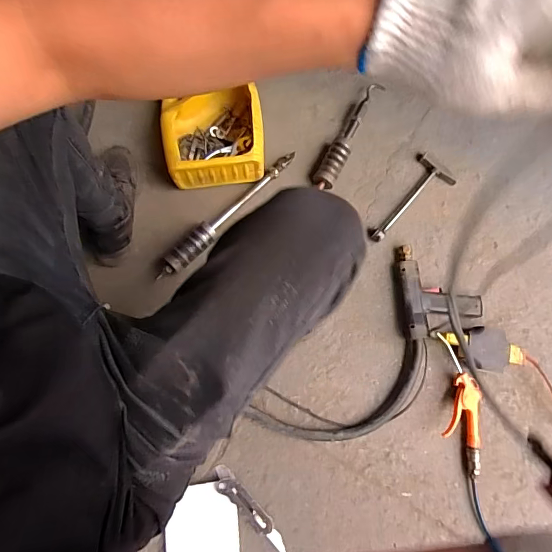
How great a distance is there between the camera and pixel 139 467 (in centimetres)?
40.0

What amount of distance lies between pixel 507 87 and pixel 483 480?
31.58 inches

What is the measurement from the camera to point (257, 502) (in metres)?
0.757

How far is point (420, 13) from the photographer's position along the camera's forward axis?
0.212 m

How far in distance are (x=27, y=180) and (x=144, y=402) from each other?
0.926 ft

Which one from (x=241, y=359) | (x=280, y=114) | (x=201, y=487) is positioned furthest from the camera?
(x=280, y=114)

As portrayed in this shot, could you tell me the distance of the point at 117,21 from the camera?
247 mm

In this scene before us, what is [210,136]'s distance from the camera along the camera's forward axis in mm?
915

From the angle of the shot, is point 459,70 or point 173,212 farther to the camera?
point 173,212

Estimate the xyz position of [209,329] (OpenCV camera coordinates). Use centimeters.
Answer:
(-6.2, 4.9, 37.2)

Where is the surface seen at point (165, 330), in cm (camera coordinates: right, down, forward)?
(-11.0, 5.4, 39.9)

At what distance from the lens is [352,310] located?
33.22 inches

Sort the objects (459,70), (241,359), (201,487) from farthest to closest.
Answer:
(201,487), (241,359), (459,70)

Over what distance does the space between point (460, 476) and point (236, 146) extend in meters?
0.824

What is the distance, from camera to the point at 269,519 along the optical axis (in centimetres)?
74.8

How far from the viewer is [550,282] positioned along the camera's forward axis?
2.846 feet

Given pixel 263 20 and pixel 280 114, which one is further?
pixel 280 114

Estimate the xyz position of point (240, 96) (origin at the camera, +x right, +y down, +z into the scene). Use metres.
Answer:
(-0.081, -0.405, 0.900)

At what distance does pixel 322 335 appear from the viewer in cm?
83.3

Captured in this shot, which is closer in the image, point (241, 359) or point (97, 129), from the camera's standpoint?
point (241, 359)

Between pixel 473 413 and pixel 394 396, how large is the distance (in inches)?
6.05

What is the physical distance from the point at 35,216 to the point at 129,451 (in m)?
0.279

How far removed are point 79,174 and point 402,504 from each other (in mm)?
812
